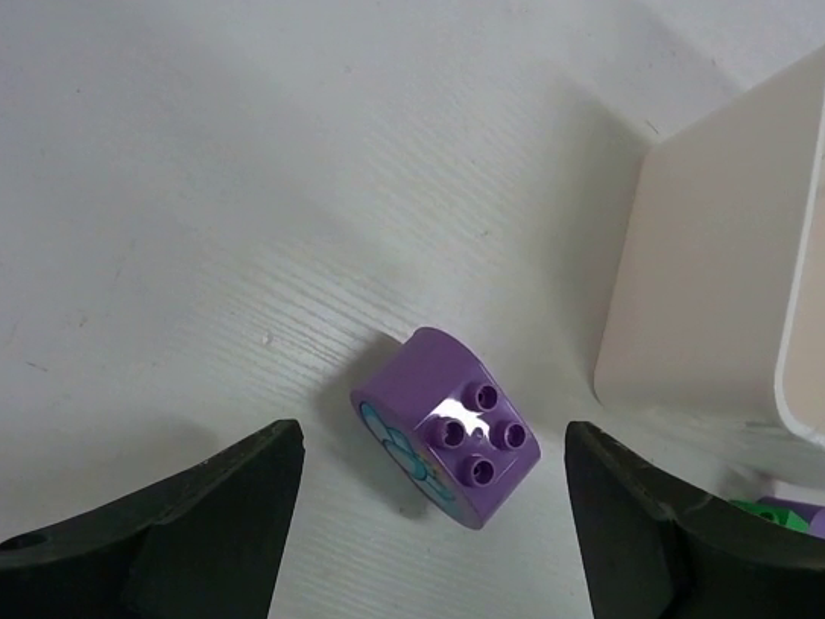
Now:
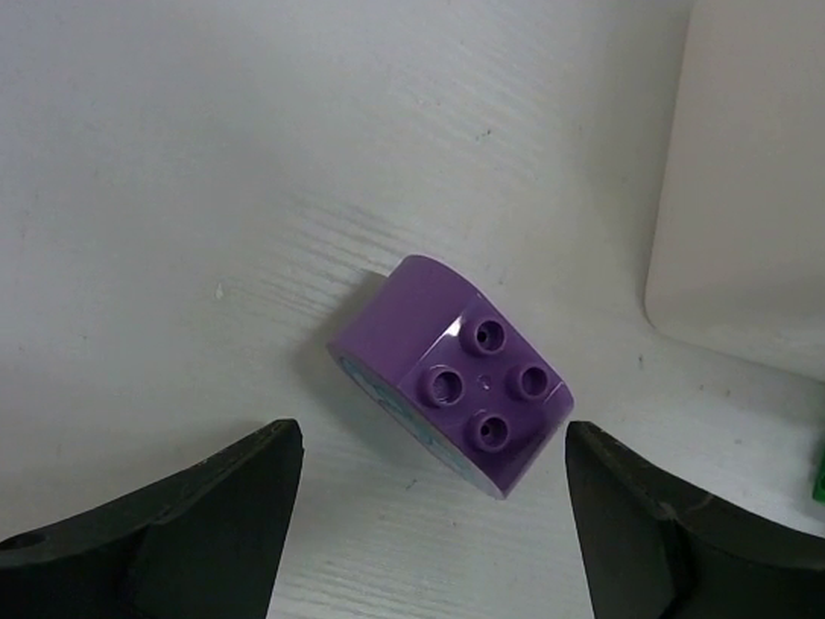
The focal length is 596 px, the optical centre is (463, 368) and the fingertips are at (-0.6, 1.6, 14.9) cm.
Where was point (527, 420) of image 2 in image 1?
[508, 466]
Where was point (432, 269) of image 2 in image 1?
[443, 340]
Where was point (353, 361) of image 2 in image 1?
[374, 406]
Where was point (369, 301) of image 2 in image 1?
[390, 360]
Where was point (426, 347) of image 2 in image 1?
[439, 401]
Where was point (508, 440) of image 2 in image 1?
[492, 480]
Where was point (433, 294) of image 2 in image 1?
[445, 360]
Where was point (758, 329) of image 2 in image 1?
[683, 412]
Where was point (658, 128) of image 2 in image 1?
[613, 244]
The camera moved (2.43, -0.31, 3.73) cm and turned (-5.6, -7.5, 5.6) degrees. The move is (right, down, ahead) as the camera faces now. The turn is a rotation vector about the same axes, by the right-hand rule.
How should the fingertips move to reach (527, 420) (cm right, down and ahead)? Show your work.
In image 1: (508, 466)
Lens distortion: small
Corrected for the turn = (508, 466) rotated by (5.6, 7.5, -5.6) degrees = (593, 400)
Parallax in x = 593 - 527 = 66 px
Pixels from centre = 593 - 463 = 130 px
Depth = (focal length * move right - pixels from centre * move ahead) / parallax = (596 * 2.43 - 130 * 3.73) / 66 = (1448.28 - 484.9) / 66 = 963.38 / 66 = 14.6 cm
Right of the camera = (x - centre x) * depth / focal length = (527 - 463) * 14.6 / 596 = 1.6 cm
Down from the camera = (y - centre y) * depth / focal length = (420 - 368) * 14.6 / 596 = 1.3 cm
From the fingertips = (right, down, depth) - fingertips = (1.6, 1.3, 14.6) - (-0.6, 1.6, 14.9) = (2.2, -0.3, -0.3) cm
Between the fingers? maybe
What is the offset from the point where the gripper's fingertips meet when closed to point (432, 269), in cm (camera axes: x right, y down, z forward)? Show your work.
In image 1: (443, 340)
Lens distortion: small
Corrected for the turn = (443, 340) rotated by (5.6, 7.5, -5.6) degrees = (516, 279)
Parallax in x = 516 - 432 = 84 px
Pixels from centre = 516 - 463 = 53 px
Depth = (focal length * move right - pixels from centre * move ahead) / parallax = (596 * 2.43 - 53 * 3.73) / 84 = (1448.28 - 197.69) / 84 = 1250.59 / 84 = 14.9 cm
Right of the camera = (x - centre x) * depth / focal length = (432 - 463) * 14.9 / 596 = -0.8 cm
Down from the camera = (y - centre y) * depth / focal length = (269 - 368) * 14.9 / 596 = -2.5 cm
From the fingertips = (right, down, depth) - fingertips = (-0.8, -2.5, 14.9) - (-0.6, 1.6, 14.9) = (-0.2, -4.1, 0.0) cm
Between the fingers? no
